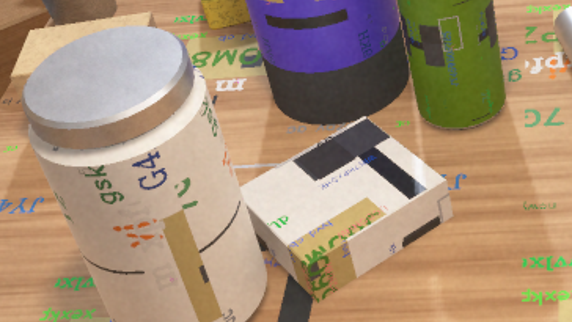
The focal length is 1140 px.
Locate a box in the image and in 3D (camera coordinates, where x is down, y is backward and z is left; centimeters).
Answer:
[344,206], at (2.3, -58.9, -3.0)

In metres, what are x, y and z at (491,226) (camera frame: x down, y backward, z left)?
(0.035, -0.593, -0.107)

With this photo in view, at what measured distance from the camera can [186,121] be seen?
503mm

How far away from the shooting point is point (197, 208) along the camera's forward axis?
1.718ft

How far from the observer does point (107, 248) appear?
1.735 feet

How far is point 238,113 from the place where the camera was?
0.718 meters

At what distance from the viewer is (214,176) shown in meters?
0.527

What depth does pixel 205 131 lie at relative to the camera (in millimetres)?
516

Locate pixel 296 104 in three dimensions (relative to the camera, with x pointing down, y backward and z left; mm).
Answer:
(-34, -689, -6)

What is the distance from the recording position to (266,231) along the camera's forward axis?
1.967ft

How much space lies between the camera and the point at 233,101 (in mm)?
730
